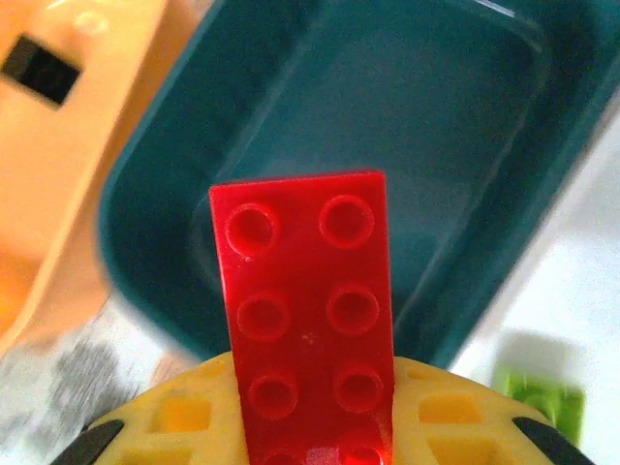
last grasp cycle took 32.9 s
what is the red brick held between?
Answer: The red brick is between two yellow gripper fingers.
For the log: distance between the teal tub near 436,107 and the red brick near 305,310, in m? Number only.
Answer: 0.182
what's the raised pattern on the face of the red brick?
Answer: It has round studs with hollow centers, arranged in two columns.
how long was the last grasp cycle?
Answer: 32.9 s
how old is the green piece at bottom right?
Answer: Can't tell from a photo.
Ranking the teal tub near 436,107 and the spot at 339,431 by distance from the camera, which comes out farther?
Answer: teal tub near 436,107
